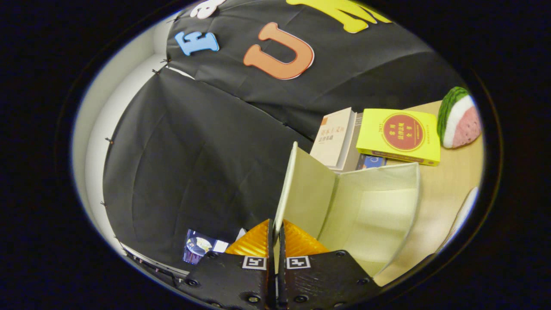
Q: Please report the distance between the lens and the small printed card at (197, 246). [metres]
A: It's about 0.583 metres away.
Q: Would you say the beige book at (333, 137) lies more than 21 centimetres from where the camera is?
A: Yes
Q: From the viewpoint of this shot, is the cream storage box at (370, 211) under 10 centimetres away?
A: No
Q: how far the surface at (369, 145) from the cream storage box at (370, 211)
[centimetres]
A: Roughly 21.0 centimetres in a straight line.
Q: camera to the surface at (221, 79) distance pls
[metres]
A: 0.658 metres, roughly.
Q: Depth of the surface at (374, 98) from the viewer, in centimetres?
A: Looks like 44.5 centimetres.
